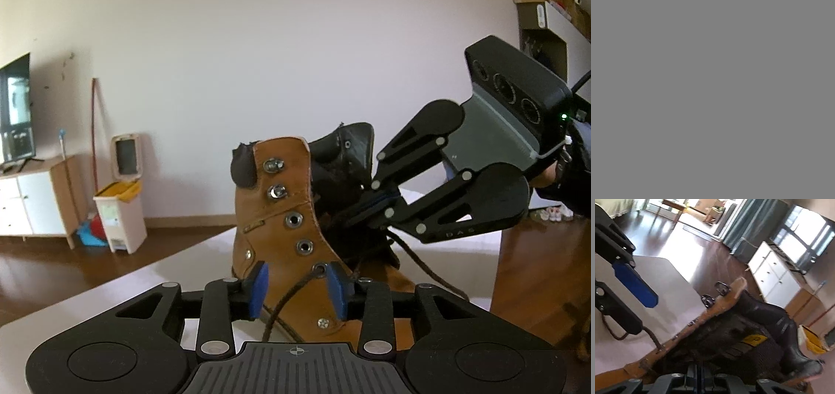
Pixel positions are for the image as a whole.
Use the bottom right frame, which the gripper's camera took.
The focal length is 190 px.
How far away does the surface at (662, 219) sit from the point where this was shot?
=> Close to 3.51 m.
Guess how far the surface at (648, 244) is from the lens.
=> Close to 2.33 m.
What depth would a depth sensor at the camera report for the surface at (799, 203)?
=> Approximately 3.00 m.
does the surface at (616, 257) sit further than 0.37 m away from the lens
Reply YES or NO.
=> NO.
Any idea how far the surface at (799, 203) is from the surface at (766, 203)?
=> The distance is about 0.60 m.
